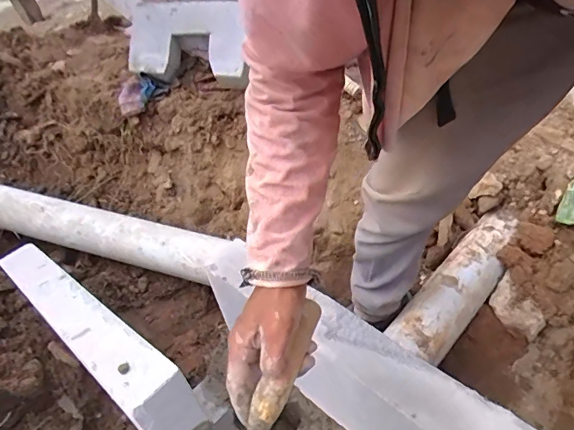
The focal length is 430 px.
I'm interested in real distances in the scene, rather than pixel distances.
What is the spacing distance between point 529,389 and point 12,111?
5.389ft

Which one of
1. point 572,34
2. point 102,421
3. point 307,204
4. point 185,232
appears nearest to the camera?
point 307,204

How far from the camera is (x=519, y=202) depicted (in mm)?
1014

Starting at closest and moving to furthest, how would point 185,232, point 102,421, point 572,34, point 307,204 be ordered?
point 307,204, point 572,34, point 102,421, point 185,232

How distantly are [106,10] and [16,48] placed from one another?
38.2 cm

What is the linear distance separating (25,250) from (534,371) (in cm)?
108.0

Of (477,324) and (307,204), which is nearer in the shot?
(307,204)

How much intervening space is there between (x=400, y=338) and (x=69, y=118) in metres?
1.12

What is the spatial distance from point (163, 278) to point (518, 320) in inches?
31.53

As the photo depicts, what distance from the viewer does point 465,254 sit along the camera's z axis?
0.95 meters

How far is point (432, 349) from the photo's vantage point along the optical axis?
2.671 ft

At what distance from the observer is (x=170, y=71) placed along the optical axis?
1161 mm

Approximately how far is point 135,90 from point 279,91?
2.887 feet

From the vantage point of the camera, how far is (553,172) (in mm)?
1012

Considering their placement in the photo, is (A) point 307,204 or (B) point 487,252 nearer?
(A) point 307,204

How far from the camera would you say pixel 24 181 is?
136.0 centimetres

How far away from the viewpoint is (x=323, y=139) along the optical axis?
1.370ft

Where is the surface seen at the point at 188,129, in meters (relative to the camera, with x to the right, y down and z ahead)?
(-0.256, -0.223, 1.121)

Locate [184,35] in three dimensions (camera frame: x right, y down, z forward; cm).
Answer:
(-28.4, -49.9, 119.3)

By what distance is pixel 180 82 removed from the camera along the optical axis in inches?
45.57

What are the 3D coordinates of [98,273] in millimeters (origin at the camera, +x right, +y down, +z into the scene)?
(-484, 150, 1101)

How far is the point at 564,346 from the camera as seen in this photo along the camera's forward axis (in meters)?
0.86
